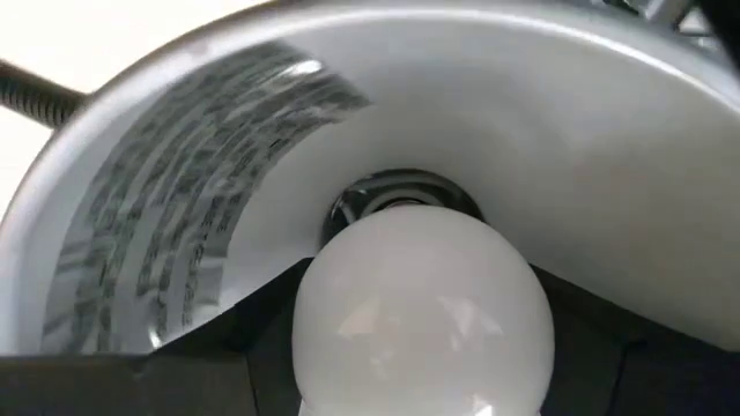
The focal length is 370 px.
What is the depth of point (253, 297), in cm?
7.8
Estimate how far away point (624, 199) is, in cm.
8.7
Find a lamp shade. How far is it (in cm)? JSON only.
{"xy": [174, 208], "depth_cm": 8.6}
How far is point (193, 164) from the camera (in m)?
0.08
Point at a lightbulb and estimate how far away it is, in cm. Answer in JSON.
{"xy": [422, 303], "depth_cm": 6.6}
